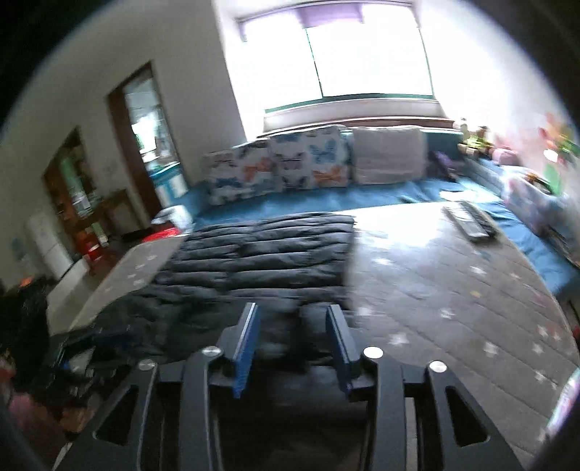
Checking: how far is the spot located at (453,290) from the jacket located at (261,261)? A rough figure will do.

About 29 cm

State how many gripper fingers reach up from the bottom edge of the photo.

two

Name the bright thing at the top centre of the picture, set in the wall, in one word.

window

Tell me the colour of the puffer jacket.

black

